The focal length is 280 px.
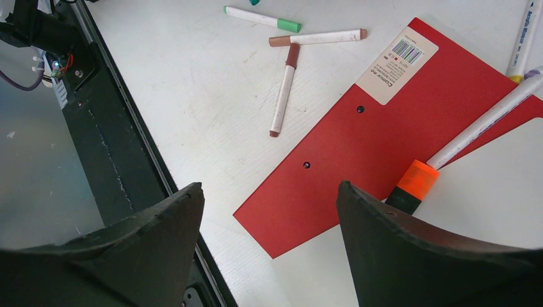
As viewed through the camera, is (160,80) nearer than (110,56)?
Yes

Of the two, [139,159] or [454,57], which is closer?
[454,57]

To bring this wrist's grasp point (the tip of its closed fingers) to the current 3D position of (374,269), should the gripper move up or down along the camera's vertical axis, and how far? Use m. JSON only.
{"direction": "down", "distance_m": 0.022}

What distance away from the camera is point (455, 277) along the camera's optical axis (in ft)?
0.176

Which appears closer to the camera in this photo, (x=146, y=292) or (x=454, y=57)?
(x=146, y=292)

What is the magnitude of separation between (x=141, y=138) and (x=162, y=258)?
1.288ft

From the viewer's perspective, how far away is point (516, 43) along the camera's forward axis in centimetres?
27.0

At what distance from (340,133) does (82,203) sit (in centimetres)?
44.8

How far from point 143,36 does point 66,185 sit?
0.980 ft

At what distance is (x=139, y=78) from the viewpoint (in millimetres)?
453

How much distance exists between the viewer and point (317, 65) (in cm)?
34.5

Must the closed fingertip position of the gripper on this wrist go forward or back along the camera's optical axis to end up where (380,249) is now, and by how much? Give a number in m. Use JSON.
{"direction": "back", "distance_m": 0.059}

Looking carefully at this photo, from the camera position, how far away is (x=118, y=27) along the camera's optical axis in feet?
1.590

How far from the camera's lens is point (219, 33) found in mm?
405

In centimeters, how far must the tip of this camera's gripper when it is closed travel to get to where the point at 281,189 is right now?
18.1

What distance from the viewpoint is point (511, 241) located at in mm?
249

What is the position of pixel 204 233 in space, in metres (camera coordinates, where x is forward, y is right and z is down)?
(0.379, -0.092, 0.106)

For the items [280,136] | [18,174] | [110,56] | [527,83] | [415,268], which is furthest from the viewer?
[18,174]

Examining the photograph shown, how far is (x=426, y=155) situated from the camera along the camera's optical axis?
0.916 ft

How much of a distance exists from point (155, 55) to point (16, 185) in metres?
0.401

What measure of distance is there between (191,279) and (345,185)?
1.068 ft

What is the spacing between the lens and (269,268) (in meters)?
0.339

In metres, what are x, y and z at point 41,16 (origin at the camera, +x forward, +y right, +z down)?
(0.465, -0.390, -0.236)

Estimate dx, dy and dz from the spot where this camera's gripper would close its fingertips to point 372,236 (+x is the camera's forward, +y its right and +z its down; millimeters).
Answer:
(-52, 37, 11)

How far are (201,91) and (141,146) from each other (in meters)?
0.135

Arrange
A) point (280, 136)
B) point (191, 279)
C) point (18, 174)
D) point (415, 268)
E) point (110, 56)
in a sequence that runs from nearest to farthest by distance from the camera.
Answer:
point (415, 268), point (280, 136), point (191, 279), point (110, 56), point (18, 174)

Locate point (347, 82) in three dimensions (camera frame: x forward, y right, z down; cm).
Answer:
(33.0, 9.0, -8.7)
